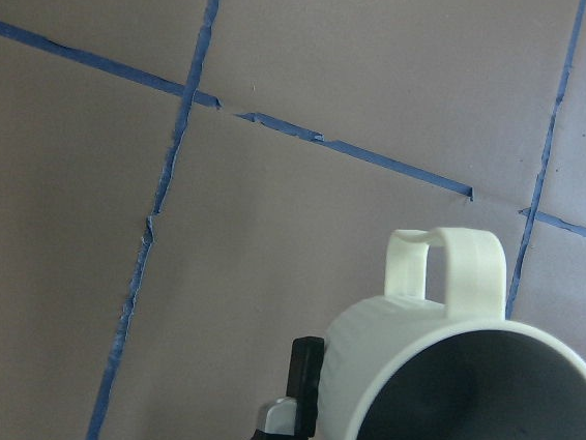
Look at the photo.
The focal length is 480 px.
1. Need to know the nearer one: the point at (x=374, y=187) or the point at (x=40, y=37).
point at (x=40, y=37)
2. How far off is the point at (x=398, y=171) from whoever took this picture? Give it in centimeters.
47.3
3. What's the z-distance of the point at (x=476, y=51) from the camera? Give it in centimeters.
49.7
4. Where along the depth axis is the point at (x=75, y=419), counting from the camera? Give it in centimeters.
38.3
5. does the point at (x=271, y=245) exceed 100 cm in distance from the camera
No.
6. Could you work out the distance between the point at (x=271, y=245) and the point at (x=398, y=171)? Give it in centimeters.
14.8
